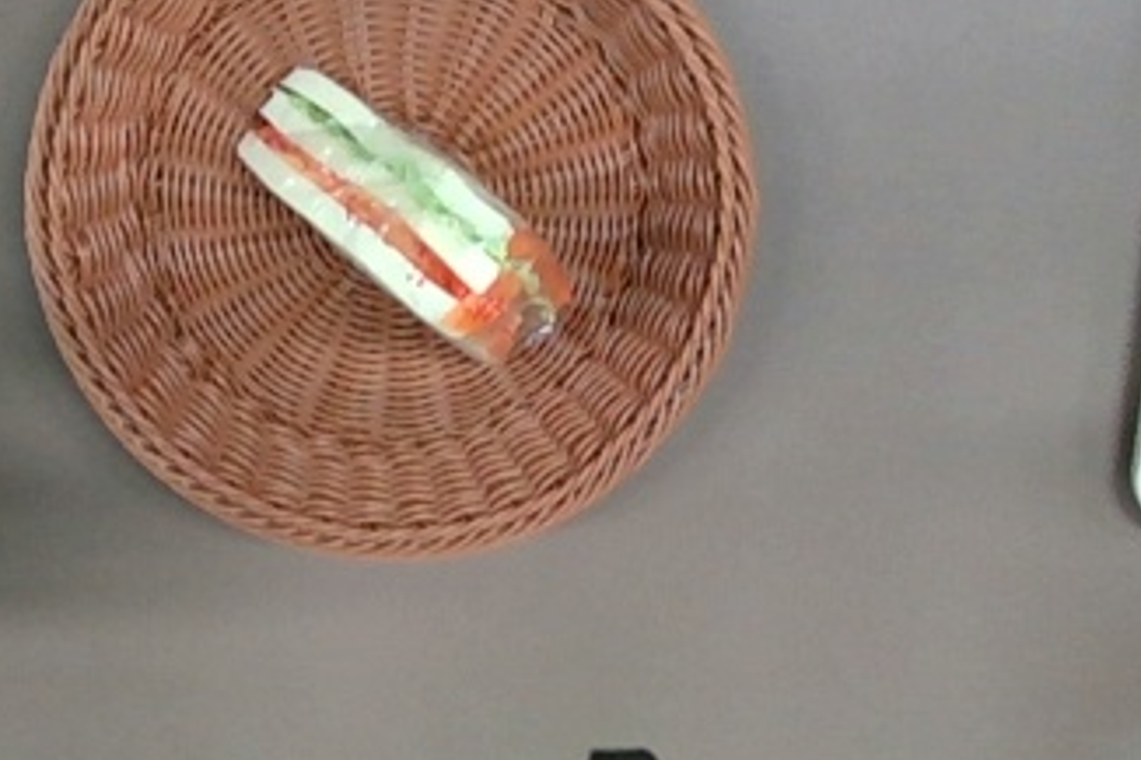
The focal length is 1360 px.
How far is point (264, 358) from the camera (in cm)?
60.3
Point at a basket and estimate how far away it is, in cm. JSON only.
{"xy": [152, 397], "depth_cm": 57.9}
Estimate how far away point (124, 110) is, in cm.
56.5
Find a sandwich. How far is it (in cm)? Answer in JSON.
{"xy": [400, 211], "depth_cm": 49.8}
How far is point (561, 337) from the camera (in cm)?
59.6
